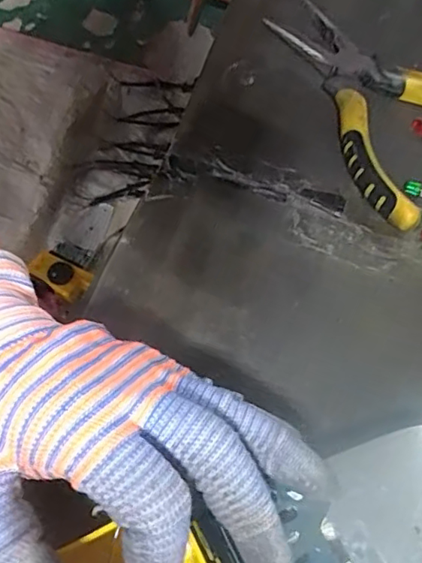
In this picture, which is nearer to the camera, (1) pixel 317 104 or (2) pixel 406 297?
(2) pixel 406 297

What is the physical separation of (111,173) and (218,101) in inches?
36.77

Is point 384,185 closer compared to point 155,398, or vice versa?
point 155,398

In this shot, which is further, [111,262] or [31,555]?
[111,262]

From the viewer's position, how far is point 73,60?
4.491 feet

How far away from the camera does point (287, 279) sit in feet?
0.903

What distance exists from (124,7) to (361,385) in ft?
4.756

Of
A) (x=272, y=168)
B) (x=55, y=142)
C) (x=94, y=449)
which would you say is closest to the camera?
(x=94, y=449)

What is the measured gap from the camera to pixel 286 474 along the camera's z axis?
198 millimetres

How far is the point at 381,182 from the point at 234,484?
17.1 cm

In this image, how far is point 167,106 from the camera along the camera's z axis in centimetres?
130.1

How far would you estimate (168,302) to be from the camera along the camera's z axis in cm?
26.9

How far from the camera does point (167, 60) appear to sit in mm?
1359

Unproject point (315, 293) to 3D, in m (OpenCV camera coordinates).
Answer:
(0.049, 0.006, 0.274)

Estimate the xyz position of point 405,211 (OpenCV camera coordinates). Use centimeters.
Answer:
(9.2, -3.3, 27.9)

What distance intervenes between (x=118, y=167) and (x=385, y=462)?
42.85 inches

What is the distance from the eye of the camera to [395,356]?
0.266 m

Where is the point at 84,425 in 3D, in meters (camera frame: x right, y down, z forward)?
(-0.039, 0.044, 0.169)

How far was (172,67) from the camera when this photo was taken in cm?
135.1

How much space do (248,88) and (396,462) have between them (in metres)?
0.214

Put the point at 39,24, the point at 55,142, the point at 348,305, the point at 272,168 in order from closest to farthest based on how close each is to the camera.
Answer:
the point at 348,305, the point at 272,168, the point at 55,142, the point at 39,24

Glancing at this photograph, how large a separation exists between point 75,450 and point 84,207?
107.6 cm

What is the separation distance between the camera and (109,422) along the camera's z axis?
0.173 metres
